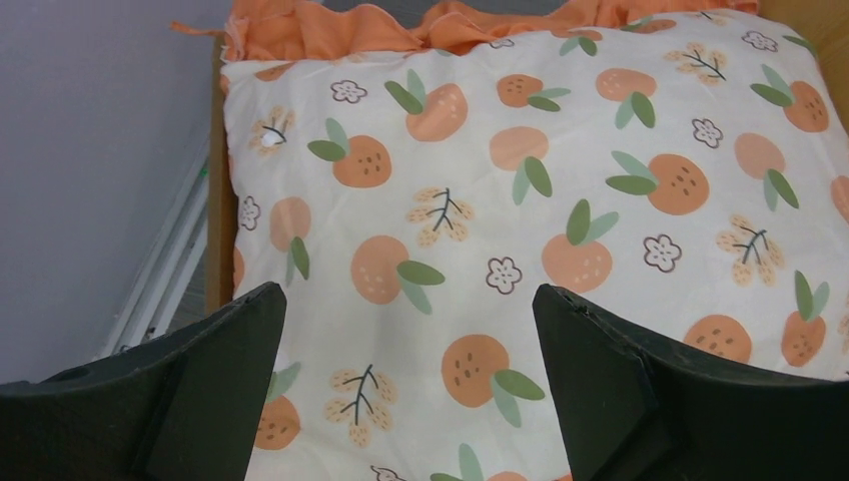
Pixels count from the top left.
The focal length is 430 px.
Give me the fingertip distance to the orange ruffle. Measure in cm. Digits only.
30.4
